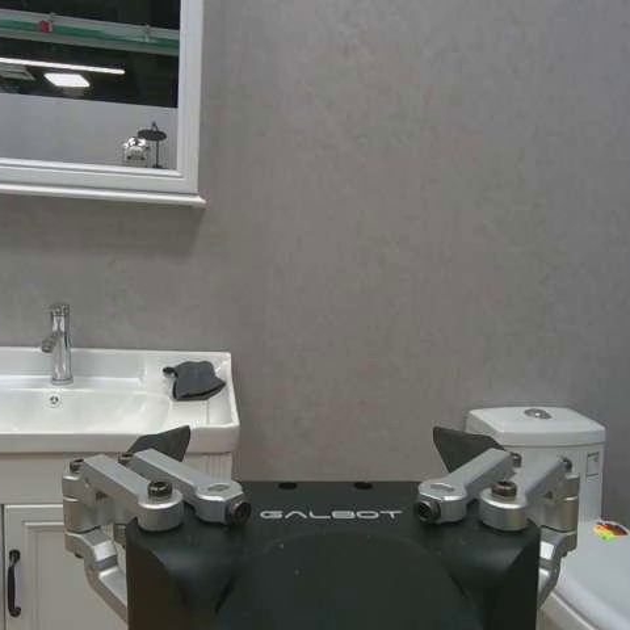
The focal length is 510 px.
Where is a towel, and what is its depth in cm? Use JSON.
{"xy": [193, 379], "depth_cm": 116.7}
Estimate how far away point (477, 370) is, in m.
1.47
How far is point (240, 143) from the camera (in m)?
1.28
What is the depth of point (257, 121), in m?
1.28
